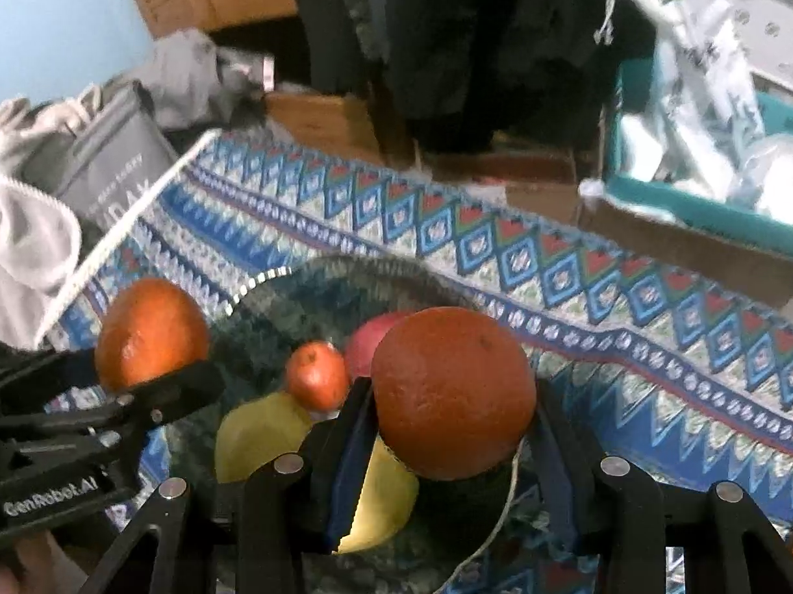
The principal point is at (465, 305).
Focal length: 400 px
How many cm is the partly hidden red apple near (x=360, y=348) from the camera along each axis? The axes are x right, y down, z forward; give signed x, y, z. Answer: (-5.0, 3.3, 22.1)
